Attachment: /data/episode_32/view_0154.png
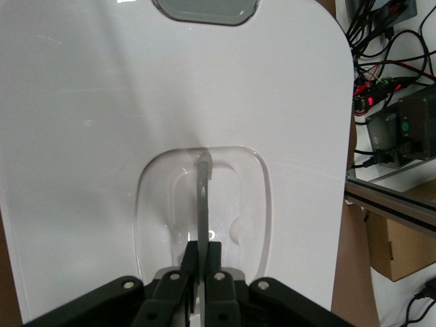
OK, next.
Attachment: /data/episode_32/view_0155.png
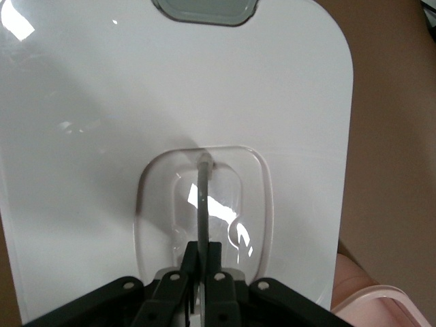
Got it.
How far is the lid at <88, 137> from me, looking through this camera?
147 millimeters
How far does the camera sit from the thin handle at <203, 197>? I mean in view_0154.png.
152 millimeters
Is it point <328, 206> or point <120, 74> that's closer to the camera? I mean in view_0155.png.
point <120, 74>
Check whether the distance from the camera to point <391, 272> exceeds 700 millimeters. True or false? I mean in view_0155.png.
false
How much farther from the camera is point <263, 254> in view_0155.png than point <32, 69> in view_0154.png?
71 millimeters
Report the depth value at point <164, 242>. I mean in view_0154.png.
174 millimeters
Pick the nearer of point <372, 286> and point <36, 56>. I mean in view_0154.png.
point <36, 56>
